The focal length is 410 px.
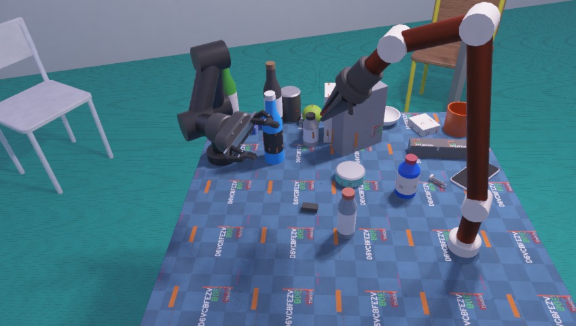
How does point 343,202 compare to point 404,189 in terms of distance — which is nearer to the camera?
point 343,202

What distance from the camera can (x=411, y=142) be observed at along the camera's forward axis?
125.9cm

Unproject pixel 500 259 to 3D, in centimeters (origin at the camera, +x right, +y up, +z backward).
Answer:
(49.4, -22.4, -96.3)

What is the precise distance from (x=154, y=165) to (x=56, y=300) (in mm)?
977

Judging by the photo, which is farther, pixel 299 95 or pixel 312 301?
pixel 299 95

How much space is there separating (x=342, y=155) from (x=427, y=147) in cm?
25.4

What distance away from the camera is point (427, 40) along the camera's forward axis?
0.740 m

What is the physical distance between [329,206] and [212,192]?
0.335 meters

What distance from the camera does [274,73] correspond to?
1.310m

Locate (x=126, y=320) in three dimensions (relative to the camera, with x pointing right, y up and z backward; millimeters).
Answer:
(-694, -674, -1772)

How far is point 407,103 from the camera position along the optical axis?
2.827 m

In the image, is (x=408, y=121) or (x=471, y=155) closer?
(x=471, y=155)

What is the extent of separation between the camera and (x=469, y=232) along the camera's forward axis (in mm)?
934

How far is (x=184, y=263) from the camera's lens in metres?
0.989

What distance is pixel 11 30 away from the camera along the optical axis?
229.9 centimetres

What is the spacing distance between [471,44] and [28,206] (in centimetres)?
247.6

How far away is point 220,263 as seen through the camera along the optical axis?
98.6 cm
